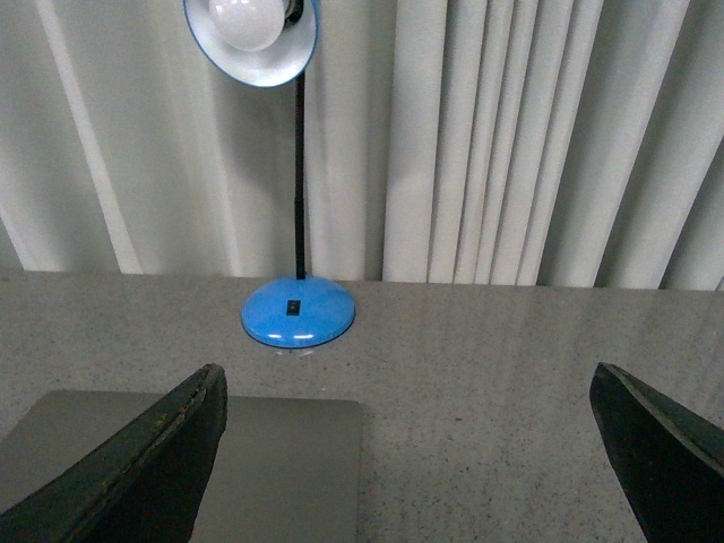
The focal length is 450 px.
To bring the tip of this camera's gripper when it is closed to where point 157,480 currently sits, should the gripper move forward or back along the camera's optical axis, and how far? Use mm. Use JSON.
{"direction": "back", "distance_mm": 28}

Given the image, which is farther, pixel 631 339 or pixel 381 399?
pixel 631 339

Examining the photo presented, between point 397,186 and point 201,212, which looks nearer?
point 397,186

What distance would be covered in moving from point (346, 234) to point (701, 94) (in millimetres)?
440

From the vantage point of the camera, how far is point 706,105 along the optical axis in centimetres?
50.0

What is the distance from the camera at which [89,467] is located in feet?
0.216

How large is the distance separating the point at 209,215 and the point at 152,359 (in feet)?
0.754

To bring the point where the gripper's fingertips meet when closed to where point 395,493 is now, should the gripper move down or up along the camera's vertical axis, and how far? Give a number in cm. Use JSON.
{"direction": "down", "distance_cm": 14.9}

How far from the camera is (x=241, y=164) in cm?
56.8

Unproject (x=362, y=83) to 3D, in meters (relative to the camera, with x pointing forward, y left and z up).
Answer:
(0.511, 0.000, 0.221)

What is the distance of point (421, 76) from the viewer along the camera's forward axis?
481 mm

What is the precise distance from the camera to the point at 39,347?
1.671 feet

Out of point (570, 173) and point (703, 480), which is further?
point (570, 173)

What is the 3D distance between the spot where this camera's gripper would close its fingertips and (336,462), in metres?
0.307

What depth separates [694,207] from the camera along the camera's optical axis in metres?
0.583

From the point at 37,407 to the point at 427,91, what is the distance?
504 millimetres

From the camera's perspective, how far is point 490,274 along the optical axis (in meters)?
0.634

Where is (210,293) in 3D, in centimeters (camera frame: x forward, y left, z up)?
(61.0, 20.5, -2.3)

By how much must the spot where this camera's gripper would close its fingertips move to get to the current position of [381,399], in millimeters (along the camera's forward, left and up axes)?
(342, -11, -98)

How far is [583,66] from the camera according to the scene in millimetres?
470

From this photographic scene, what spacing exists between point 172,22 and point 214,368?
0.561m

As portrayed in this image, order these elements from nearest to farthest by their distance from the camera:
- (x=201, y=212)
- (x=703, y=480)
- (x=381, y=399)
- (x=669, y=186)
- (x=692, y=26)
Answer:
(x=703, y=480)
(x=381, y=399)
(x=692, y=26)
(x=669, y=186)
(x=201, y=212)

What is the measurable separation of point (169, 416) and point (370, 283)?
22.14 inches

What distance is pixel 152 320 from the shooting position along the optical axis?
555 mm

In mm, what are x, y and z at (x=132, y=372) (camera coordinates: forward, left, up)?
(475, 244, -102)

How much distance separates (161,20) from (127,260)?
0.317 meters

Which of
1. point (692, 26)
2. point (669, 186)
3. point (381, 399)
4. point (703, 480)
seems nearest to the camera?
point (703, 480)
